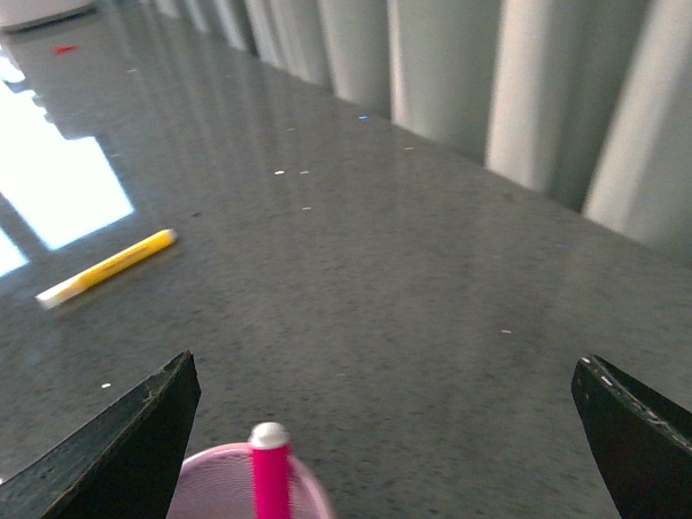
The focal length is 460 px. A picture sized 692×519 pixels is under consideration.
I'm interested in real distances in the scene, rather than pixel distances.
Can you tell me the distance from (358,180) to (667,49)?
0.302 m

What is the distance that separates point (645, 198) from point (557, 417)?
0.689 ft

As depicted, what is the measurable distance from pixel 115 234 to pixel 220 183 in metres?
0.133

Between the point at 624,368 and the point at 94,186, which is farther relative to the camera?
the point at 94,186

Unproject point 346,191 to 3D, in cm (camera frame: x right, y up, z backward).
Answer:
(0.0, 7.6, -51.3)

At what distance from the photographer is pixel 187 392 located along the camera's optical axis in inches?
3.71

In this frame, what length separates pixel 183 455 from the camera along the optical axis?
0.092 m

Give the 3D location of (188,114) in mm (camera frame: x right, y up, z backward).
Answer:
(-245, 227, -709)

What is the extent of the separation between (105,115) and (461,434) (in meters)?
0.734

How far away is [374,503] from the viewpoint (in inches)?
10.62

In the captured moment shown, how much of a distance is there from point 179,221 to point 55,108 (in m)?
0.481

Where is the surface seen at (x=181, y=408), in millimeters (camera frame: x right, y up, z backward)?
(-33, -30, -91)

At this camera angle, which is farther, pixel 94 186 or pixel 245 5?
pixel 245 5

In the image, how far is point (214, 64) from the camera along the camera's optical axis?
860 millimetres

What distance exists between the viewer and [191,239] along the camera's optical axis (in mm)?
478

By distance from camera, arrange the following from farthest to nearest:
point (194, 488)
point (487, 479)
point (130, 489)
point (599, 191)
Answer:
point (599, 191) → point (487, 479) → point (194, 488) → point (130, 489)

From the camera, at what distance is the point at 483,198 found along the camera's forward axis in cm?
48.1

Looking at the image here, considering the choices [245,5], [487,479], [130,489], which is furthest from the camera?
[245,5]

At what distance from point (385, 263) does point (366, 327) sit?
0.254ft

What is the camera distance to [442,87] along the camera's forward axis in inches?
20.95

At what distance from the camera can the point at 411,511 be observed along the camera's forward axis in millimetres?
264

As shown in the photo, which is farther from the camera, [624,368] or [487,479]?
[624,368]

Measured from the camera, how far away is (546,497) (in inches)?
10.24
